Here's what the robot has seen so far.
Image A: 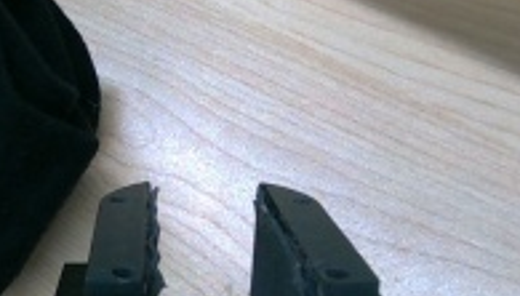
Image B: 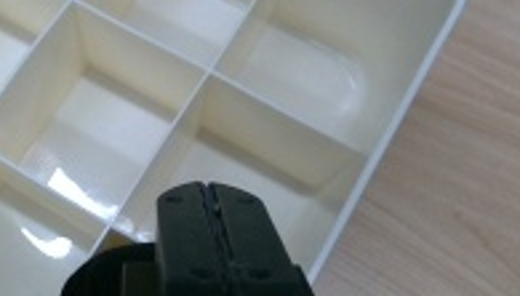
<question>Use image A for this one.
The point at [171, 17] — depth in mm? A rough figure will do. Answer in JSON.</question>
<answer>{"result_mm": 180}</answer>
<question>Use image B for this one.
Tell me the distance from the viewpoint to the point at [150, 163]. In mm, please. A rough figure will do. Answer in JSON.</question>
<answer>{"result_mm": 186}</answer>
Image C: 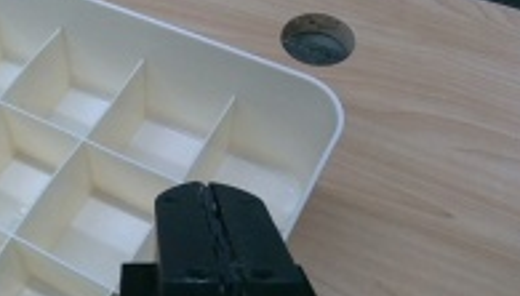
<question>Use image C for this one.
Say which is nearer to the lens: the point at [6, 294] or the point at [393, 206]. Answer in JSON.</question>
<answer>{"result": "point at [6, 294]"}</answer>
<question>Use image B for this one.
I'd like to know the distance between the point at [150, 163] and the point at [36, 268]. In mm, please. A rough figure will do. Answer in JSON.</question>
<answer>{"result_mm": 71}</answer>
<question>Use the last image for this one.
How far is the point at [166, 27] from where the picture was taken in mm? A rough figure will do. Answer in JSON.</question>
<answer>{"result_mm": 302}</answer>
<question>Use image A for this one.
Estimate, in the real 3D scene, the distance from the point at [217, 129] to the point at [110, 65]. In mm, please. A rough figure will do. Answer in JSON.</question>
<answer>{"result_mm": 41}</answer>
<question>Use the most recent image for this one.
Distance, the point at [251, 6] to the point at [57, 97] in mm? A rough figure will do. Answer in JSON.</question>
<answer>{"result_mm": 158}</answer>
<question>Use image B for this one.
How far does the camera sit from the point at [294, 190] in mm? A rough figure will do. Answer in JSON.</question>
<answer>{"result_mm": 238}</answer>
